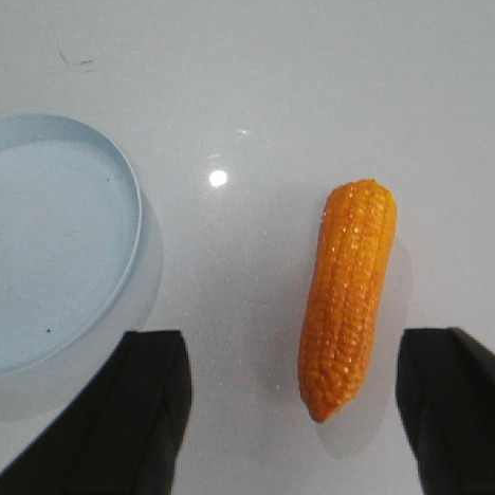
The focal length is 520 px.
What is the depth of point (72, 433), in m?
0.08
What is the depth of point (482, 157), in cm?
35.3
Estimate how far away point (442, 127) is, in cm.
36.5
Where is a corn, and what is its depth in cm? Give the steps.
Pixel: (348, 297)
Edge pixels: (323, 421), (367, 179)
Size in the image = sqrt((367 - 323)^2 + (421 - 179)^2) = 246 px
Physical size: about 13.7 cm
Depth = focal length * physical size / size in the image = 520 * 13.7 / 246 = 29.0 cm
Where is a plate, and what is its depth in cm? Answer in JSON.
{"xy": [35, 245], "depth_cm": 35.4}
